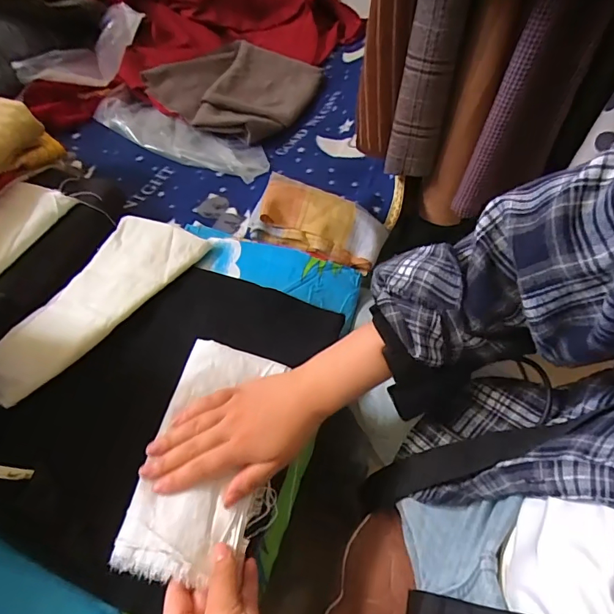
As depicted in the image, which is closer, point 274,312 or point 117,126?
point 274,312

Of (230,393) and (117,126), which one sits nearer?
(230,393)

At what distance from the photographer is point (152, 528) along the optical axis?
1.141 feet

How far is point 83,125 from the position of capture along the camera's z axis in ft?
2.491

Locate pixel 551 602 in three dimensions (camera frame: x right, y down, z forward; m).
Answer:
(0.134, 0.161, 0.243)

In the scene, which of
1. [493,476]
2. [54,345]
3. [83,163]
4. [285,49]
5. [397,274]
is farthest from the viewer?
[285,49]

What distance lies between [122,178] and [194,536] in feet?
1.855

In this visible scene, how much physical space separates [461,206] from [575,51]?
214 mm

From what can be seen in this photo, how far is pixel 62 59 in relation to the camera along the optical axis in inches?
30.93

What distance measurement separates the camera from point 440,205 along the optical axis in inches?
26.75

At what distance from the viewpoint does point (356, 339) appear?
0.377 m

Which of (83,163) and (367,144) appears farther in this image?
(83,163)

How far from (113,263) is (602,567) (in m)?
0.533

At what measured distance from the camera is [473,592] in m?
0.297

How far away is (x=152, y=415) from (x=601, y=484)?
35.9 cm

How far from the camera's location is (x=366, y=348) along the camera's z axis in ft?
1.205

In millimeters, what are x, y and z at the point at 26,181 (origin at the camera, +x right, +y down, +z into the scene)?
(-373, -166, 593)

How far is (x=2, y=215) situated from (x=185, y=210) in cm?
23.1

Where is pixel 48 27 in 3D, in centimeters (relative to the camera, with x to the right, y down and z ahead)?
(-46.2, -50.0, 79.7)

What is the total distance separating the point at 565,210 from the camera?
26.7 centimetres

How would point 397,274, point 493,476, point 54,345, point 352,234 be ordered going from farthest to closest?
point 352,234 → point 54,345 → point 397,274 → point 493,476

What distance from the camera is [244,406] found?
1.246 feet

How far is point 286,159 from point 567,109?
40.8 cm
